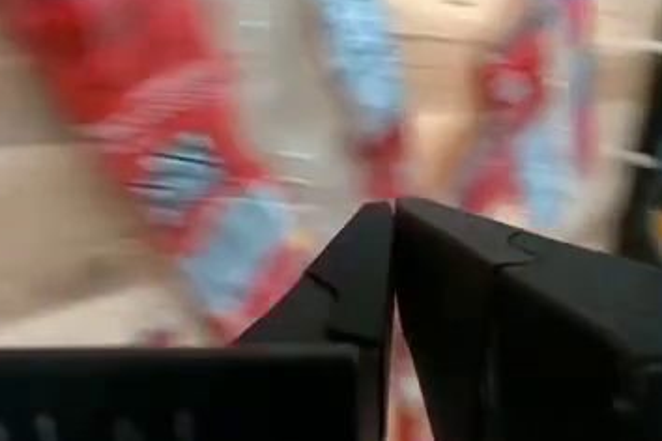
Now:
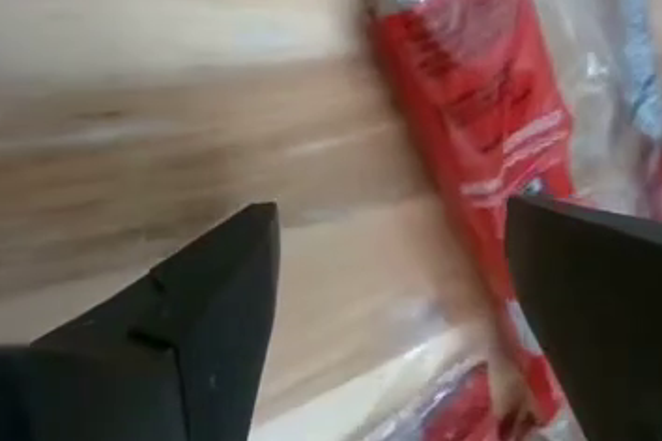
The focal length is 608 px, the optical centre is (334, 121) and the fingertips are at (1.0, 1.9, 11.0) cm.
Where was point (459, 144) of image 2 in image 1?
[72, 79]
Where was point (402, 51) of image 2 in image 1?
out of view
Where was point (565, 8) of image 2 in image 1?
out of view
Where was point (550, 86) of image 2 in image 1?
[204, 35]
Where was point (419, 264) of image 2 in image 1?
[78, 219]
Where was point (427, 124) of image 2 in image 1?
[36, 55]
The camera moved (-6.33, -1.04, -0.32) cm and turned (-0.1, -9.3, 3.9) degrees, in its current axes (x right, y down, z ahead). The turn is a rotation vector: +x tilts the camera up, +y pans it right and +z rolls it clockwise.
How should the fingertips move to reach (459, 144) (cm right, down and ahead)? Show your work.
In image 1: (72, 79)
Lens distortion: small
Without the rotation = (72, 79) rotated by (0.1, 9.3, -3.9) degrees = (180, 94)
Shift in x = 180 - 459 = -279 px
Pixels from centre = 180 - 334 = -154 px
Depth = (focal length * move right - pixels from centre * move ahead) / shift = (608 * (-6.33) - (-154) * (-0.32)) / (-279) = (-3848.64 - 49.28) / (-279) = -3897.92 / (-279) = 14.0 cm
Right of the camera = (x - centre x) * depth / focal length = (459 - 334) * 14.0 / 608 = 2.9 cm
Down from the camera = (y - centre y) * depth / focal length = (144 - 121) * 14.0 / 608 = 0.5 cm
From the fingertips = (right, down, depth) - fingertips = (2.9, 0.5, 14.0) - (1.0, 1.9, 11.0) = (1.9, -1.4, 3.0) cm
If I closed now, would that point be between the fingertips? no
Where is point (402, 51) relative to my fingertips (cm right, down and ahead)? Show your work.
In image 1: out of view, so can't triangulate
Depth by eye ≈ 12.8 cm
Right of the camera = (x - centre x) * depth / focal length = (402 - 334) * 12.8 / 608 = 1.4 cm
Down from the camera = (y - centre y) * depth / focal length = (51 - 121) * 12.8 / 608 = -1.5 cm
From the fingertips = (right, down, depth) - fingertips = (1.4, -1.5, 12.8) - (1.0, 1.9, 11.0) = (0.4, -3.4, 1.8) cm
If I closed now, would that point be between the fingertips? no
